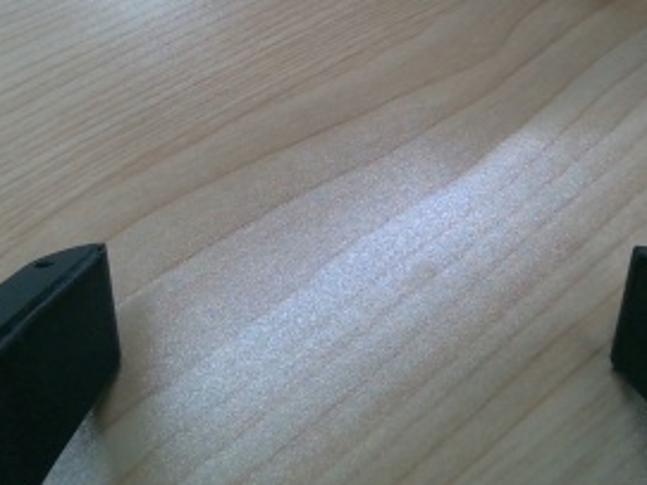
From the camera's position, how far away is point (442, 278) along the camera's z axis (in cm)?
10.5

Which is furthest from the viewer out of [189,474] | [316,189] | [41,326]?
[316,189]

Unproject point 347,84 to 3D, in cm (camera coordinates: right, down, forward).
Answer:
(0.6, -3.9, 12.7)

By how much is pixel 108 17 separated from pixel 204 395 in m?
0.10

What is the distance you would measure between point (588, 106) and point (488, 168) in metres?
0.03

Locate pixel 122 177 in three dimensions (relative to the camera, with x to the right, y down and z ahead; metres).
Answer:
(-0.045, -0.014, 0.115)

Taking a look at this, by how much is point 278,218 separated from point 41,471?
0.06m

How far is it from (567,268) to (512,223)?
0.046ft

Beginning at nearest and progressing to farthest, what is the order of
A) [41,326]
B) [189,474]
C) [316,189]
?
[41,326] < [189,474] < [316,189]

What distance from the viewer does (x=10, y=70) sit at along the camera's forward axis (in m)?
0.13

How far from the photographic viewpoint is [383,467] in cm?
9.0

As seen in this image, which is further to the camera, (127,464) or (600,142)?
(600,142)

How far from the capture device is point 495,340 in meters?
0.10

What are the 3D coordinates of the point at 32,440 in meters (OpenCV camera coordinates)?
(-0.037, 0.025, 0.066)

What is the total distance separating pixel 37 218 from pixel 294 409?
0.226 ft

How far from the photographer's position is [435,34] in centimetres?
13.4

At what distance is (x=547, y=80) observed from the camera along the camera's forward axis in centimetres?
12.7

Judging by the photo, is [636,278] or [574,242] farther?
[574,242]

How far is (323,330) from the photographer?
0.10 m

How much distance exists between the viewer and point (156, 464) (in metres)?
0.09

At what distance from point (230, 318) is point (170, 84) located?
0.205 ft

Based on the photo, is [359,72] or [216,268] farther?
[359,72]

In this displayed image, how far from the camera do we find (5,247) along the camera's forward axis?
0.355ft
